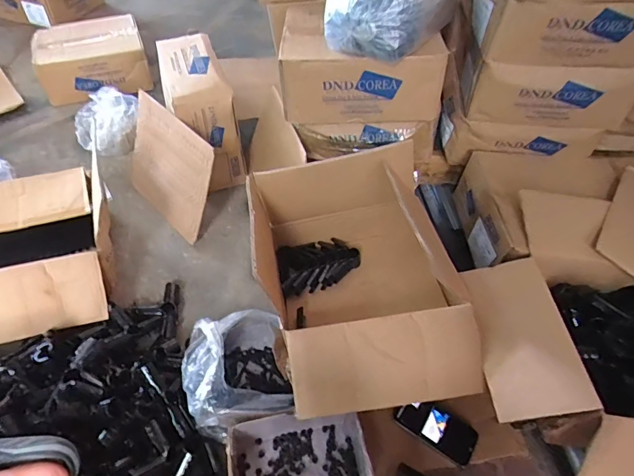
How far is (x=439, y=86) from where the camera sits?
87.0cm

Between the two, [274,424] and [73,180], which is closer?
[274,424]

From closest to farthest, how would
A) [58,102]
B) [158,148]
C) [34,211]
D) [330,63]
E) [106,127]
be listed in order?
1. [330,63]
2. [34,211]
3. [158,148]
4. [106,127]
5. [58,102]

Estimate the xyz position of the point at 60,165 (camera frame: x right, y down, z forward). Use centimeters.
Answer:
(-74.0, -20.8, 121.8)

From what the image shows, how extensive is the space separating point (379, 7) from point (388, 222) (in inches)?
15.27

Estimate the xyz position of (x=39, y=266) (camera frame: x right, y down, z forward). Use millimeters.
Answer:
(-517, 54, 790)

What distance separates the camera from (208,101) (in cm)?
97.5

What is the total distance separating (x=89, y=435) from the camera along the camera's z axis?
0.641 m

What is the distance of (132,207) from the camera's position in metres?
1.113

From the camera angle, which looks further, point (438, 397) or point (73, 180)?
point (73, 180)

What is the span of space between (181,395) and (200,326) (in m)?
0.116

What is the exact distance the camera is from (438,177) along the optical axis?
1098 mm

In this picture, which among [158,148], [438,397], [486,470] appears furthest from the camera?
[158,148]

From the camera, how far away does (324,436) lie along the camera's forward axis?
2.460ft

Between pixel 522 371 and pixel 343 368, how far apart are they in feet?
0.899

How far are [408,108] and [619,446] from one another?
674 millimetres

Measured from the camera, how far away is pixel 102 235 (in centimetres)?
87.3

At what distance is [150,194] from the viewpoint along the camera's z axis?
1.124 metres

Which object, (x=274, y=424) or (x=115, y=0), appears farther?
(x=115, y=0)

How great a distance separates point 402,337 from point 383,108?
1.575 ft

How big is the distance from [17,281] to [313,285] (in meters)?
0.552

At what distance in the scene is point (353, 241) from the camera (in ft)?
2.996

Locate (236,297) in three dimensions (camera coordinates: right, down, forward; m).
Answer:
(-0.179, 0.131, 0.936)
